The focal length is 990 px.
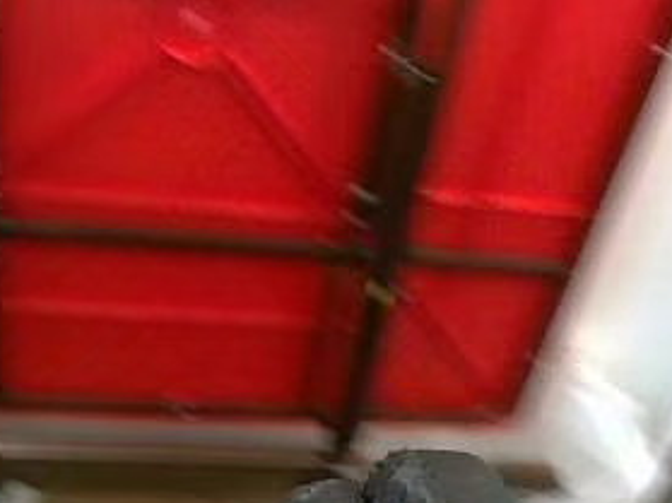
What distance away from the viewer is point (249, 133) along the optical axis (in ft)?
2.893

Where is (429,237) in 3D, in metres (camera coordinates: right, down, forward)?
(0.097, -0.013, 0.988)

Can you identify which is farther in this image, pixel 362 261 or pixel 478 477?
pixel 362 261

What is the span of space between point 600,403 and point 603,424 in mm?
26

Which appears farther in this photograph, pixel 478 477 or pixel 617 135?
pixel 617 135

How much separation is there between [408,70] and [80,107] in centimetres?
28.1

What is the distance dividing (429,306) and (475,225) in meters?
0.104

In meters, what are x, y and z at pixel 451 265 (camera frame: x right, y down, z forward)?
(0.121, 0.016, 1.008)

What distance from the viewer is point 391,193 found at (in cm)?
89.2

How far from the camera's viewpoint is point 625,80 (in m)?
0.934

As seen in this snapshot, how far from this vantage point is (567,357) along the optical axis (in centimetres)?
115.7

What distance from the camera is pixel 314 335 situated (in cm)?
101.8

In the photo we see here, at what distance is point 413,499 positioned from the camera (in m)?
0.081

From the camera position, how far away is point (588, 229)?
1.019 m

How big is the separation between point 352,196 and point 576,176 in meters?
0.231

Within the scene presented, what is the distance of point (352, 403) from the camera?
99.1 cm

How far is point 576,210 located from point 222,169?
36.7cm

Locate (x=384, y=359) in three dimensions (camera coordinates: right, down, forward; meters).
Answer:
(0.050, 0.110, 0.972)

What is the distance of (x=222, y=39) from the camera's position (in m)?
0.834

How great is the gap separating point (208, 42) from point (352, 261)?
25.3 cm
